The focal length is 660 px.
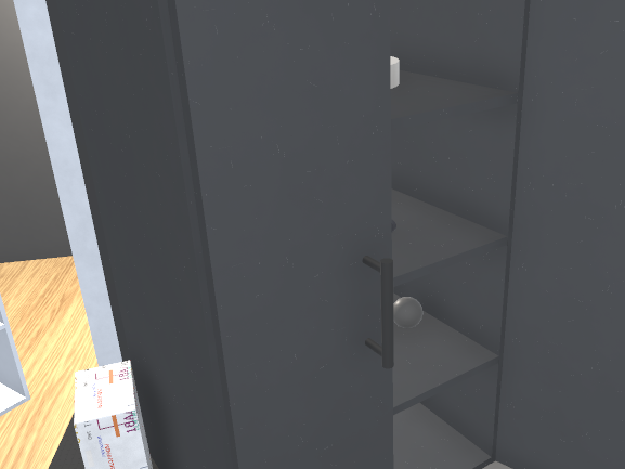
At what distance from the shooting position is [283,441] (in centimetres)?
59.7

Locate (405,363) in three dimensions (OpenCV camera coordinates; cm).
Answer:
(10.8, 15.0, 76.0)

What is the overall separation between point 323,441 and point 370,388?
0.067 m

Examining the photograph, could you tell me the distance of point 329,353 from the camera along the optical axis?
594 millimetres

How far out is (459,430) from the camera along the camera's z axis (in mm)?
866

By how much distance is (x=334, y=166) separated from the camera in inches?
20.95

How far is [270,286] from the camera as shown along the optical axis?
0.535 meters

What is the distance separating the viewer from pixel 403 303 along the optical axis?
2.668 feet

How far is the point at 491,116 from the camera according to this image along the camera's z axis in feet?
2.227

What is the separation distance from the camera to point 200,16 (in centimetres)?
43.9

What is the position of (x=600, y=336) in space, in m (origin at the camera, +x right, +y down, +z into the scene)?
(0.300, 0.106, 0.670)

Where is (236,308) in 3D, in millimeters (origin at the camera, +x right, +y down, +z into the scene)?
(-59, 58, 524)

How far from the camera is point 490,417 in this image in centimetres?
80.4
